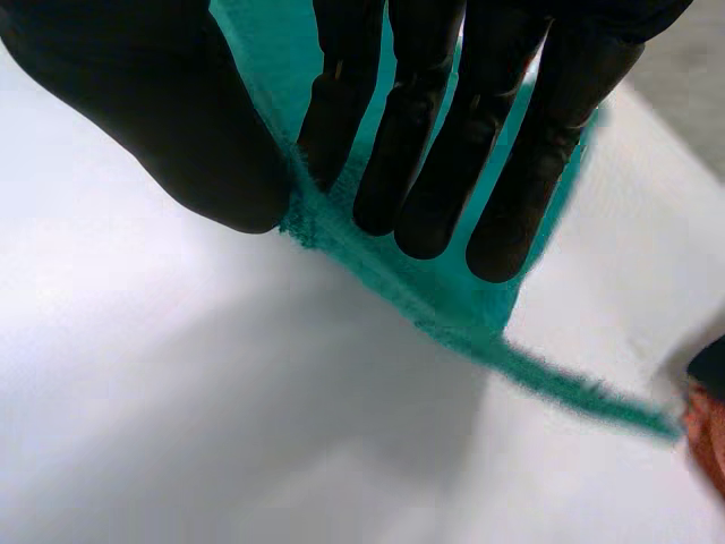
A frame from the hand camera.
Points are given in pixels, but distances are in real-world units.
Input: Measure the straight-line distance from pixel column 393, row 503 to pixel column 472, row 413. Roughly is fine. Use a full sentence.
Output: As the crow flies, pixel column 393, row 503 to pixel column 472, row 413 is 7 cm.
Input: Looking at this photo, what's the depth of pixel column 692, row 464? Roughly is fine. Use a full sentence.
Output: Pixel column 692, row 464 lies at roughly 30 cm from the camera.
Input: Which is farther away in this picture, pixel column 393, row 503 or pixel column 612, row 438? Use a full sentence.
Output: When pixel column 393, row 503 and pixel column 612, row 438 are compared by camera distance, the farther is pixel column 612, row 438.
